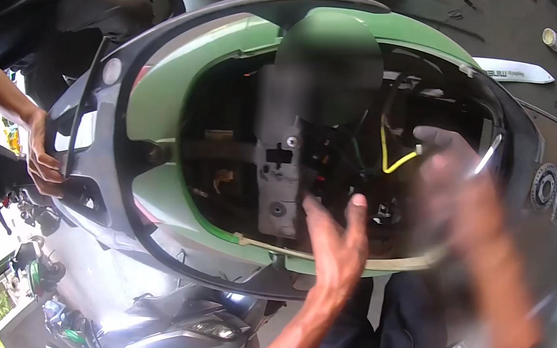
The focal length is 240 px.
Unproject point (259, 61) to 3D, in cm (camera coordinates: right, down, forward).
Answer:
(-2.6, -13.9, 27.9)

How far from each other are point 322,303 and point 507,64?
1272 mm

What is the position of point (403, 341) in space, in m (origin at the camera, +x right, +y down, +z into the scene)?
(0.257, 0.344, 0.369)

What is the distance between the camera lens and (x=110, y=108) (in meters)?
0.22

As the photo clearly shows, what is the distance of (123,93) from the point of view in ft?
0.72

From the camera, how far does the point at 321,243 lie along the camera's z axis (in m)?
0.27

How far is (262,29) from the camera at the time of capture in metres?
0.27

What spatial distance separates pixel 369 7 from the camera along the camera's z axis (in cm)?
21.4

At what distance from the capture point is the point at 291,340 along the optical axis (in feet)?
0.82

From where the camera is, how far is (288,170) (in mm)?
288

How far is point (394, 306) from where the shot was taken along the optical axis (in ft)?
1.64

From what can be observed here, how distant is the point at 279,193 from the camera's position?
0.980 ft

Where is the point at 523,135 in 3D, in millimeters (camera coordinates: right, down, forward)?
(483, -97, 294)
